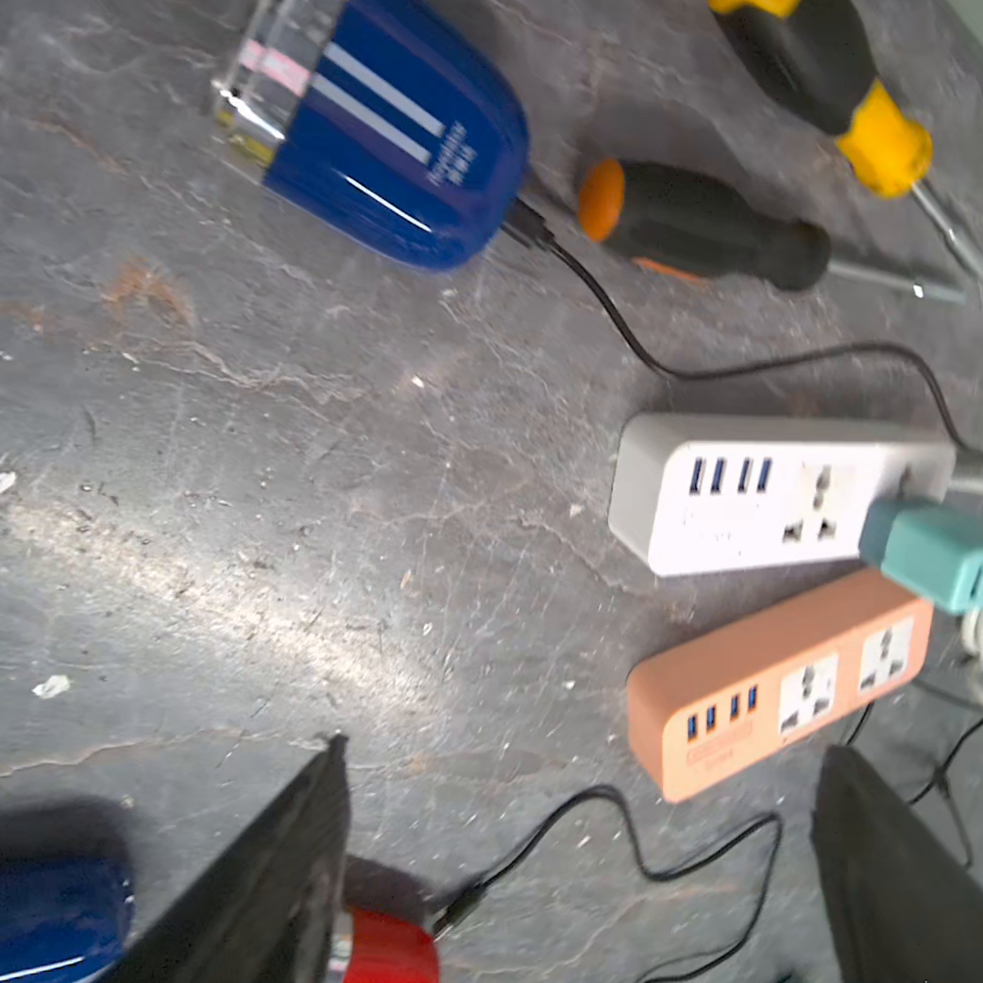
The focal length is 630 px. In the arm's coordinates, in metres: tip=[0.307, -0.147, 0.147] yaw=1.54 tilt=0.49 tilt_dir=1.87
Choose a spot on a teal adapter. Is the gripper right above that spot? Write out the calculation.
Teal adapter: at (934, 550)
Spot straight below the gripper: (398, 484)
Gap right in the image ~ 0.185 m
Gap up in the image ~ -0.035 m
Image right, in the arm's axes = (cos(yaw), sin(yaw)) = (cos(1.54), sin(1.54)) = (0.031, 1.000)
Image up, in the arm's axes = (-sin(yaw), cos(yaw)) = (-1.000, 0.031)
Move = gap right * image right + gap up * image up = 0.185 * (0.031, 1.000) + (-0.035) * (-1.000, 0.031) = (0.041, 0.184) m
Target = tip + move = (0.307, -0.147) + (0.041, 0.184) = (0.348, 0.037) m
Length of the move = sqrt(0.041**2 + 0.184**2) = 0.189 m
Lined up (within 0.02 m)? 0.189 >= 0.02, so no
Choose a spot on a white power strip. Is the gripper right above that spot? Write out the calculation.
White power strip: at (738, 491)
Spot straight below the gripper: (398, 484)
Gap right in the image ~ 0.116 m
Gap up in the image ~ -0.012 m
Image right, in the arm's axes = (cos(yaw), sin(yaw)) = (cos(1.54), sin(1.54)) = (0.031, 1.000)
Image up, in the arm's axes = (-sin(yaw), cos(yaw)) = (-1.000, 0.031)
Move = gap right * image right + gap up * image up = 0.116 * (0.031, 1.000) + (-0.012) * (-1.000, 0.031) = (0.016, 0.116) m
Target = tip + move = (0.307, -0.147) + (0.016, 0.116) = (0.323, -0.031) m
Length of the move = sqrt(0.016**2 + 0.116**2) = 0.117 m
Lined up (within 0.02 m)? 0.117 >= 0.02, so no
